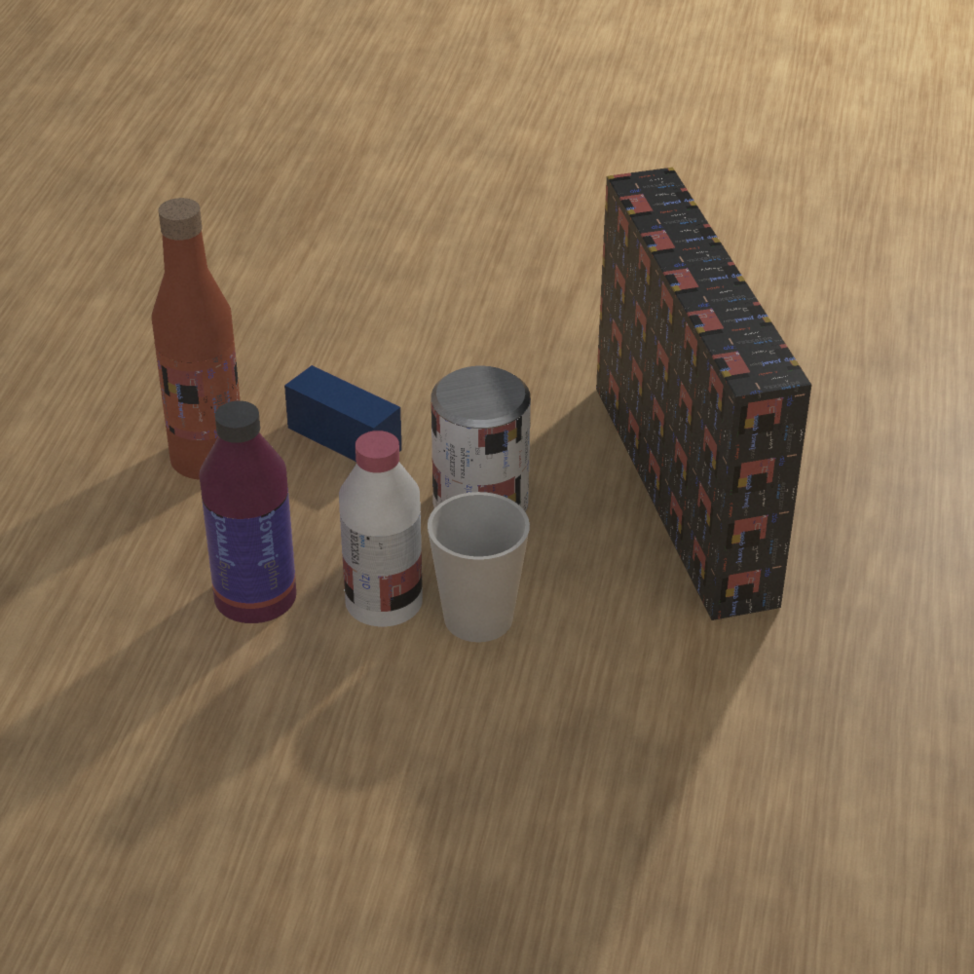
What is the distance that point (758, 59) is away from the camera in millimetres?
2070

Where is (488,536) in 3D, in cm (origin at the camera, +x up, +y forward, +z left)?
(-3.5, 140.7, -0.1)

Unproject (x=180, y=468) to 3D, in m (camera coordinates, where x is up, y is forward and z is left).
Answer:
(0.014, 1.541, 0.242)

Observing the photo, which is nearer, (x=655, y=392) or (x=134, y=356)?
(x=655, y=392)

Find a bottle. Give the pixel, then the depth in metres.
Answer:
[381,535], 1.358 metres

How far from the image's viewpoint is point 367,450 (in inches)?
52.62

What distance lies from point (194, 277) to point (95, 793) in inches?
15.22

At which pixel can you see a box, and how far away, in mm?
(699,392), 1359 mm

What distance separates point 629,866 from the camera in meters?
1.25

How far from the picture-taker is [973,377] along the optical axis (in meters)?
1.65

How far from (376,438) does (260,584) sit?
0.14m

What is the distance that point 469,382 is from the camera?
1.46 m

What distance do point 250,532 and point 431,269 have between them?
0.48m

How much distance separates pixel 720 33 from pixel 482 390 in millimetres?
827

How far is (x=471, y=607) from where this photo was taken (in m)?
1.38

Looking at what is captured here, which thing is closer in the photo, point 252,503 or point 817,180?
point 252,503

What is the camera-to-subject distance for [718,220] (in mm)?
1830

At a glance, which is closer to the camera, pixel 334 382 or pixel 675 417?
pixel 675 417

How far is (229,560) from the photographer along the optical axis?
138.0 centimetres
